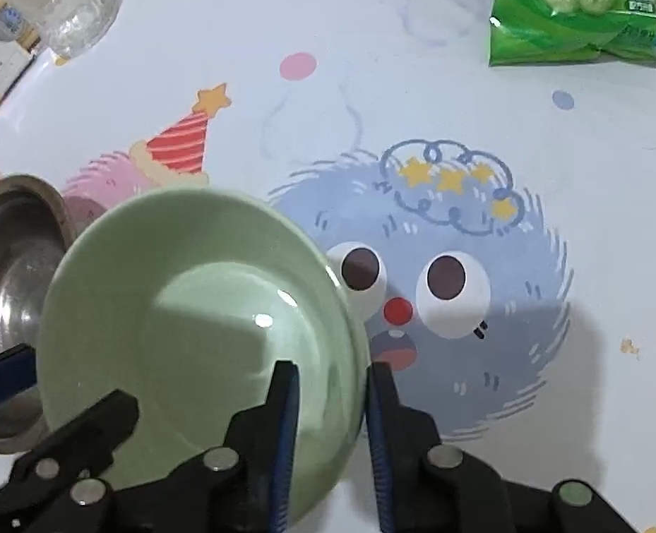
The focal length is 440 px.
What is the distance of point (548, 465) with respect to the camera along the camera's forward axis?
0.190m

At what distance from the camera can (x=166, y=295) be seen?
0.171 m

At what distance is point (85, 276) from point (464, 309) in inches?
6.98

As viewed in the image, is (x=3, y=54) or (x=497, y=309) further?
(x=3, y=54)

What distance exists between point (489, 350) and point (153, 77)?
0.302 metres

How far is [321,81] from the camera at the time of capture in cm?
26.2

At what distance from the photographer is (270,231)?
13.8cm

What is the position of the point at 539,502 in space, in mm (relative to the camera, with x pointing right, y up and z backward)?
(40, -45, -67)

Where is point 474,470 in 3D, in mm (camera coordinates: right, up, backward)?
(27, -38, -72)

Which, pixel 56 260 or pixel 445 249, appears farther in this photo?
pixel 56 260

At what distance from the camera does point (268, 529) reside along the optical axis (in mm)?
65

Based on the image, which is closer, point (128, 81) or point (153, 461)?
point (153, 461)

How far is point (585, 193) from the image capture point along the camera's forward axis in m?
0.214

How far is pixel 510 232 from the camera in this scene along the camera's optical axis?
219 mm

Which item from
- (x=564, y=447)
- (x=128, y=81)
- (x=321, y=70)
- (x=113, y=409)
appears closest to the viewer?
(x=113, y=409)

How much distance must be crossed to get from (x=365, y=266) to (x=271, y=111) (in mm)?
118

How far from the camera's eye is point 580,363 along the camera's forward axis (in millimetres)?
197

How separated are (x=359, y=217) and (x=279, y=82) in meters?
0.111

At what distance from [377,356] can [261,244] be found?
102mm

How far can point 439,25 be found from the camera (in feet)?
0.833

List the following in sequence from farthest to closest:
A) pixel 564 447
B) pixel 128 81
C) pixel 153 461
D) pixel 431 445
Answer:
pixel 128 81
pixel 564 447
pixel 153 461
pixel 431 445

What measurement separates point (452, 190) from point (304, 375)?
0.134 metres

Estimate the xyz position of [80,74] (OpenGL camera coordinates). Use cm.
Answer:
(-22.4, 17.4, -32.0)
